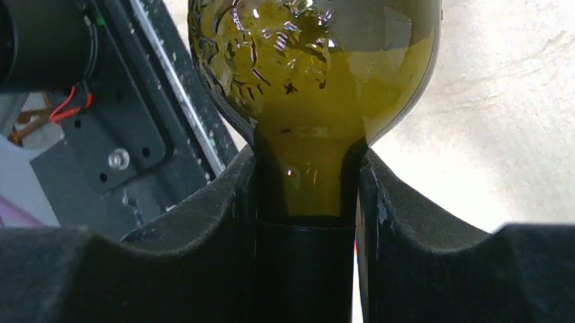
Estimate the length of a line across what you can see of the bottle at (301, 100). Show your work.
True size ~ 6.0 cm
Edge pixels: (213, 100), (415, 100)
Size in the image = 415 - 213 = 202 px
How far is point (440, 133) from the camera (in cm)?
22.7
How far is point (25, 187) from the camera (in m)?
0.32
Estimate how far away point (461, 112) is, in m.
0.22
